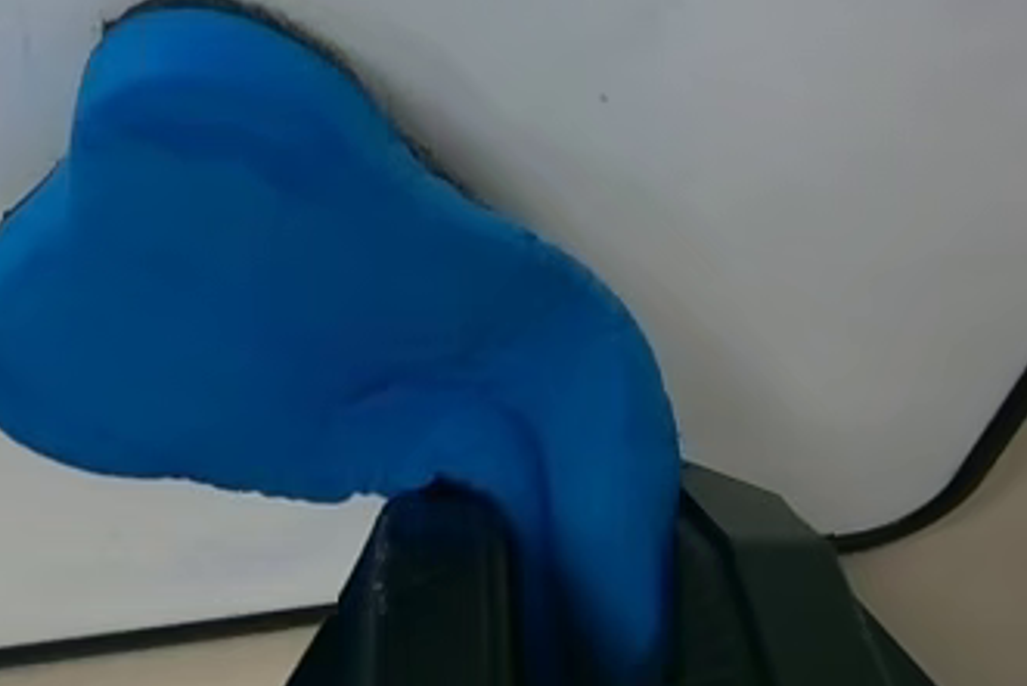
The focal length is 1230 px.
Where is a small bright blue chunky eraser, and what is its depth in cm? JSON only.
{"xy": [240, 296], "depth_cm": 8.4}
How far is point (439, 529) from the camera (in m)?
0.08
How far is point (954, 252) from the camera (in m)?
0.11
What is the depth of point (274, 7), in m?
0.08
